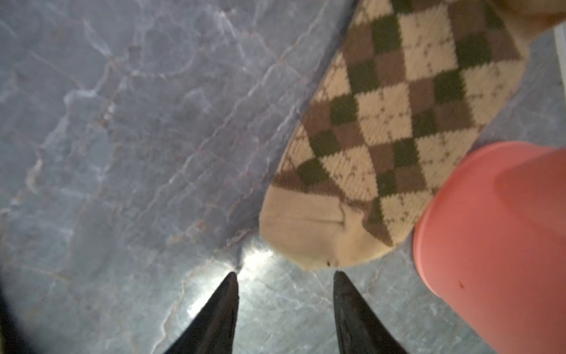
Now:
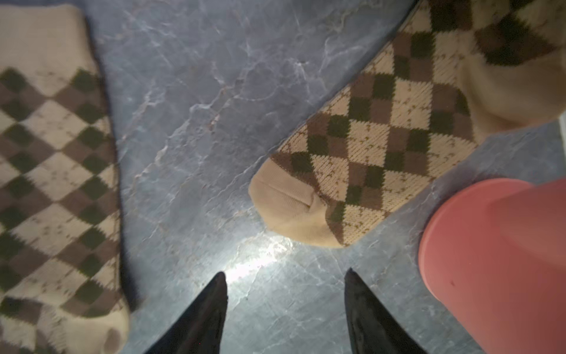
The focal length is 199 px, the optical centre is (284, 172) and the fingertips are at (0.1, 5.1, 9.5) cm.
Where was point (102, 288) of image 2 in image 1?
out of view
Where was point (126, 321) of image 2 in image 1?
out of view
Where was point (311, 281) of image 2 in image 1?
[287, 306]
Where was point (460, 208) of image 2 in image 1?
[459, 186]
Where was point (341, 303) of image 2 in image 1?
[329, 324]
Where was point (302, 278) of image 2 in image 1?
[275, 304]
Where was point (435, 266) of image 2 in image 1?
[432, 259]
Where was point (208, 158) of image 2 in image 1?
[111, 170]
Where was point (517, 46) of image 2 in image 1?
out of view
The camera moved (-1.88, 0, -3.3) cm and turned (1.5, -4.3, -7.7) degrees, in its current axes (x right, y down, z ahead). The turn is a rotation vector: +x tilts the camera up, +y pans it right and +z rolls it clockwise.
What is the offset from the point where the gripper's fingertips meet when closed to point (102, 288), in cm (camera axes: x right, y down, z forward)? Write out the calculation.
In image 1: out of view, so can't triangulate
Depth ≈ 12.4 cm
Right of the camera ≈ -11.4 cm
Down from the camera ≈ 6.8 cm
From the fingertips = (right, down, depth) - fingertips = (-11.4, 6.8, 12.4) - (0.1, 5.1, 9.5) = (-11.5, 1.7, 2.9) cm
Would closing now pinch that exact spot? no
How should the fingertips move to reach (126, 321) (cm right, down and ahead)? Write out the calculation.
In image 1: out of view, so can't triangulate
Depth ≈ 13.0 cm
Right of the camera ≈ -10.3 cm
Down from the camera ≈ 9.1 cm
From the fingertips = (right, down, depth) - fingertips = (-10.3, 9.1, 13.0) - (0.1, 5.1, 9.5) = (-10.4, 4.0, 3.5) cm
Would closing now pinch that exact spot? no
